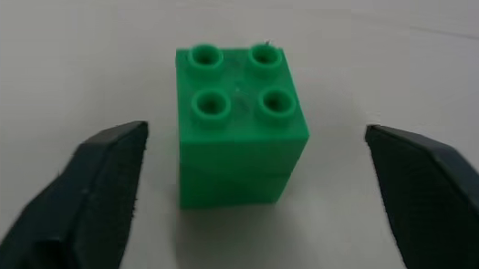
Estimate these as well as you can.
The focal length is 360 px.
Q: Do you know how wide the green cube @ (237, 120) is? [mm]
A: 33mm
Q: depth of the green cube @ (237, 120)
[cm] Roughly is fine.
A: 9cm
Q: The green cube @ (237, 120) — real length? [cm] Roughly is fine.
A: 5cm
